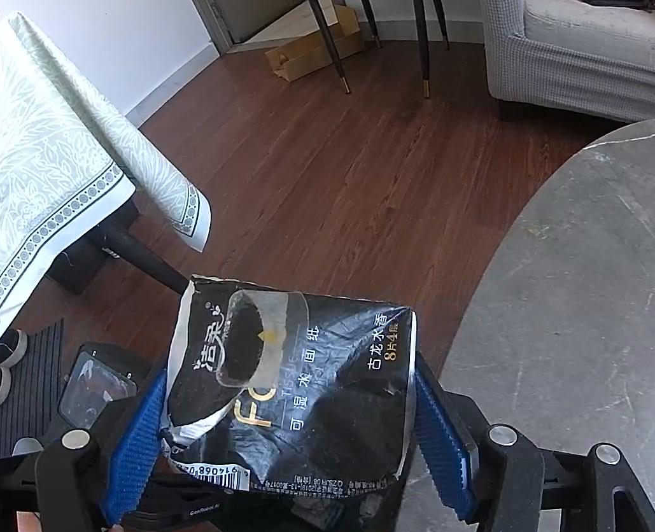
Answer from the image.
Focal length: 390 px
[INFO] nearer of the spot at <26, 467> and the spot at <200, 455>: The spot at <26, 467>
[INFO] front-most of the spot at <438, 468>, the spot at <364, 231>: The spot at <438, 468>
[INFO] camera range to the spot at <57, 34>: 116.6 cm
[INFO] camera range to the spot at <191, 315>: 10.8 cm
